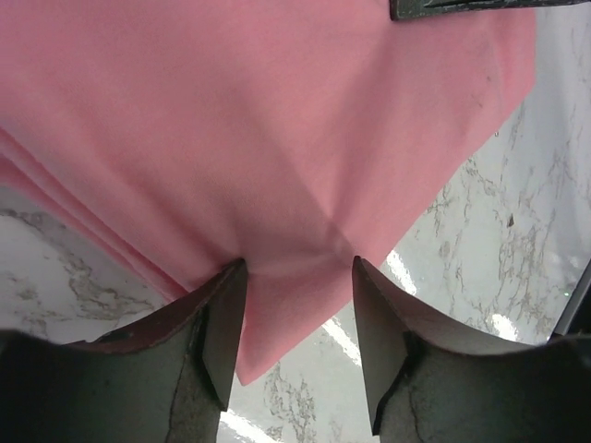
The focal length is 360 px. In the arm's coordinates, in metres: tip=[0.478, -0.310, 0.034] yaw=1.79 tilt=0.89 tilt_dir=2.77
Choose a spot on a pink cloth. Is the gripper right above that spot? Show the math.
Pink cloth: at (282, 134)
Going straight down, the gripper lands at: (290, 265)
Error right in the image ≈ -0.005 m
Error up in the image ≈ 0.054 m
Image right, in the arm's axes = (cos(yaw), sin(yaw)) = (cos(1.79), sin(1.79)) = (-0.217, 0.976)
Image up, in the arm's axes = (-sin(yaw), cos(yaw)) = (-0.976, -0.217)
Move = error right * image right + error up * image up = -0.005 * (-0.217, 0.976) + 0.054 * (-0.976, -0.217) = (-0.052, -0.017) m
Goal = tip + move = (0.478, -0.310) + (-0.052, -0.017) = (0.426, -0.327) m
Length of the move = sqrt((-0.052)^2 + (-0.017)^2) = 0.055 m
Lined up (within 0.02 m)? 0.055 >= 0.02, so no
